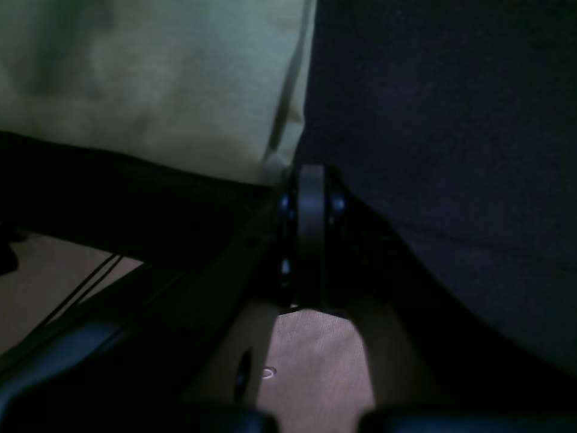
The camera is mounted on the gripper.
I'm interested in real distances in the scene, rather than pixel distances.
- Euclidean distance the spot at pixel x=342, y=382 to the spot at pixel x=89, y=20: 106.3cm
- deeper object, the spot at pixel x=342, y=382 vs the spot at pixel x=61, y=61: the spot at pixel x=342, y=382
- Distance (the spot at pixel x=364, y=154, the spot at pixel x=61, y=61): 13.5cm
